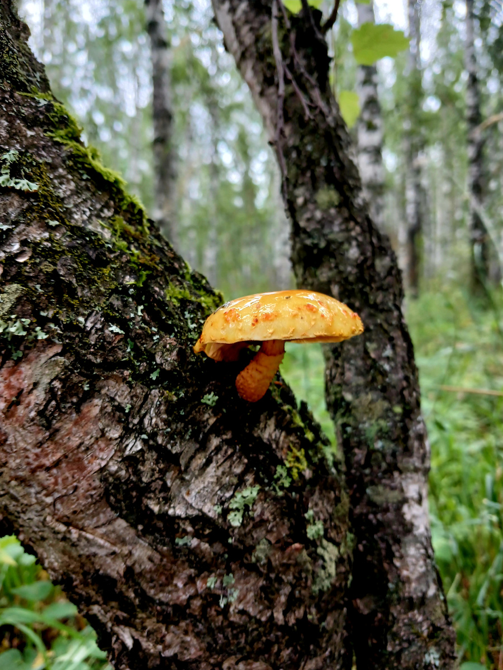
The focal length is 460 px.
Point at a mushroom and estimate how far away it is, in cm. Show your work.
Position in the image: (273, 331)
Endpoints: (197, 353), (349, 309)
Apparent span = sqrt((349 - 197)^2 + (353 - 309)^2) = 158 px
Real span: about 8.6 cm
Depth = focal length * real span / apparent span = 460 * 8.6 / 158 = 25.0 cm
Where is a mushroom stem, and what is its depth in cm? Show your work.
Position in the image: (260, 371)
Endpoints: (242, 398), (279, 339)
Apparent span = sqrt((279 - 242)^2 + (398 - 339)^2) = 70 px
Real span: about 3.9 cm
Depth = focal length * real span / apparent span = 460 * 3.9 / 70 = 25.6 cm
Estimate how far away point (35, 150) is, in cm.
24.7
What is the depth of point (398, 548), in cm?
31.7
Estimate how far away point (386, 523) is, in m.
0.324
